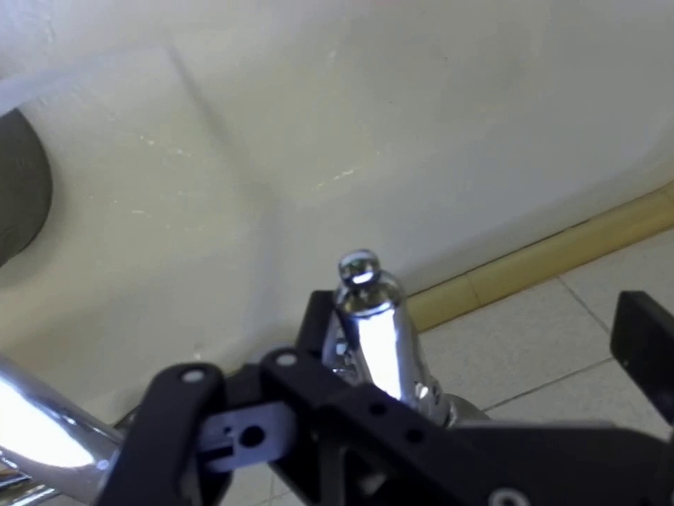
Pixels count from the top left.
Is it the spout near (2, 400) or point (86, 126) that's farther from the camera?
point (86, 126)
In the actual world, the spout near (2, 400) is how far from the chrome handle near (380, 338)? Give it in millimeters.
106 mm
Report the depth value at point (642, 316). Give it in millimeters.
136 mm
I'd like to know the distance between point (642, 316) and point (86, 126). Give it in millimeters.
468 mm
